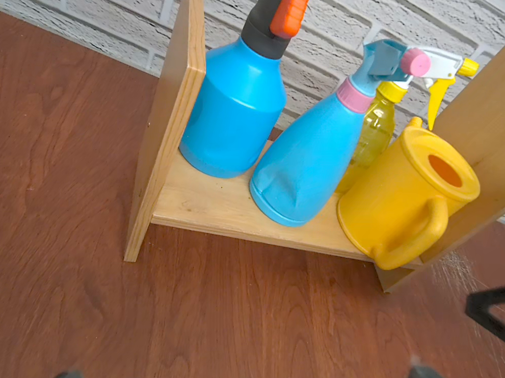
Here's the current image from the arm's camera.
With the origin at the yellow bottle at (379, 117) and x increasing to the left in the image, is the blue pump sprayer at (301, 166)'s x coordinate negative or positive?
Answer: Positive.
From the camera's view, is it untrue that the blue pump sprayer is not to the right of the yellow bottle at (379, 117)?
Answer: No.
